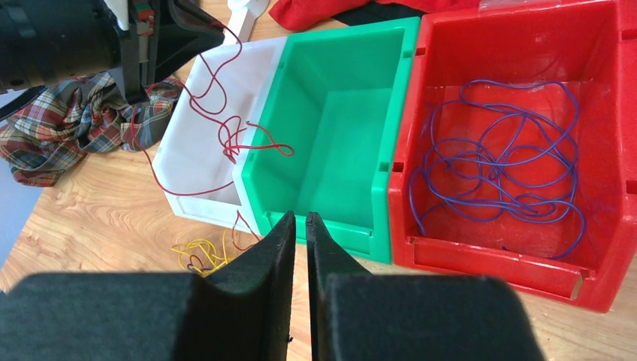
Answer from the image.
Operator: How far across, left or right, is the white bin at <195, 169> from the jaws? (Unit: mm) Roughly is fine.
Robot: It's 128 mm left.
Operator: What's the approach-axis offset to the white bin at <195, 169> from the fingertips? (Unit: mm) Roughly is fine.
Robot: Something like 158 mm.
